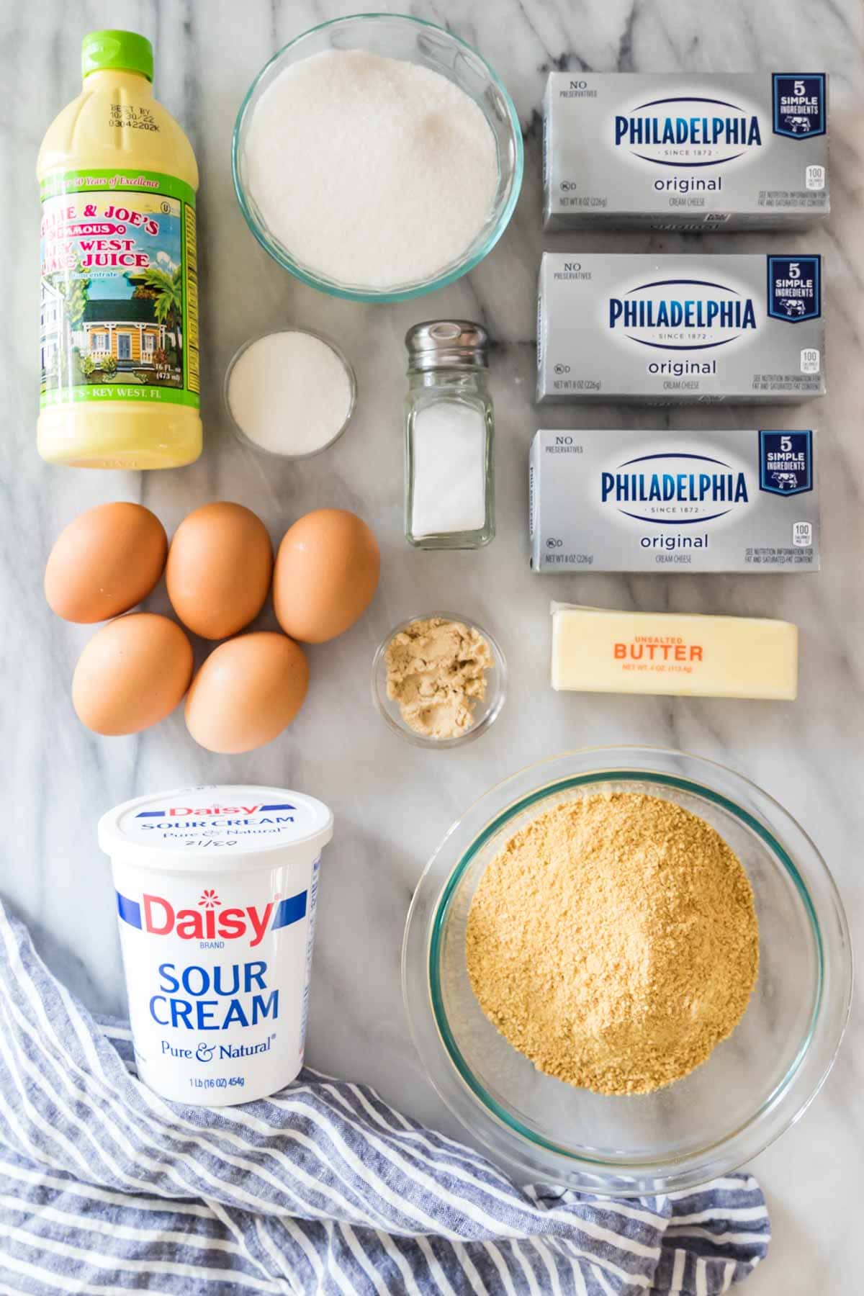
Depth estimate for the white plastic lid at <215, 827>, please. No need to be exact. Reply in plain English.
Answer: Relative to the camera, the white plastic lid at <215, 827> sits at a depth of 0.56 m.
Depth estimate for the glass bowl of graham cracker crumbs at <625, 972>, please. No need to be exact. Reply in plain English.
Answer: Relative to the camera, the glass bowl of graham cracker crumbs at <625, 972> sits at a depth of 0.56 m.
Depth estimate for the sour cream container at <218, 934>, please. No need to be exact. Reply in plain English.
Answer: Relative to the camera, the sour cream container at <218, 934> sits at a depth of 0.54 m.
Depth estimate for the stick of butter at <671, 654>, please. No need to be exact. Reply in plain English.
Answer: Relative to the camera, the stick of butter at <671, 654> sits at a depth of 0.59 m.
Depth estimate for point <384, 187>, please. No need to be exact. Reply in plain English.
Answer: Relative to the camera, point <384, 187> sits at a depth of 0.58 m.
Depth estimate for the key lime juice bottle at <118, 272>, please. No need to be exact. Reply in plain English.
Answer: Relative to the camera, the key lime juice bottle at <118, 272> sits at a depth of 0.56 m.
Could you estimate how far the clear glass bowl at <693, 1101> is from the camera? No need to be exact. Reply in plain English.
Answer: The clear glass bowl at <693, 1101> appears at a camera distance of 0.60 m.
